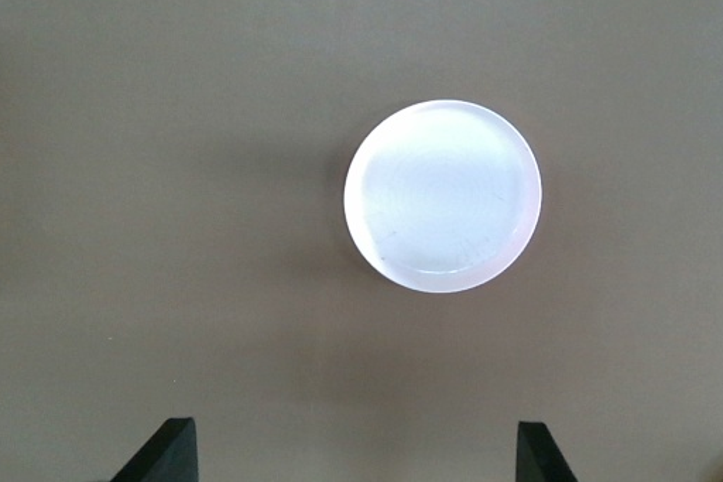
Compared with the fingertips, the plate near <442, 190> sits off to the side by 6 cm to the right.
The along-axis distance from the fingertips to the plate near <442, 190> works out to 36 cm.
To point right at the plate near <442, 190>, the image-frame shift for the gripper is up.
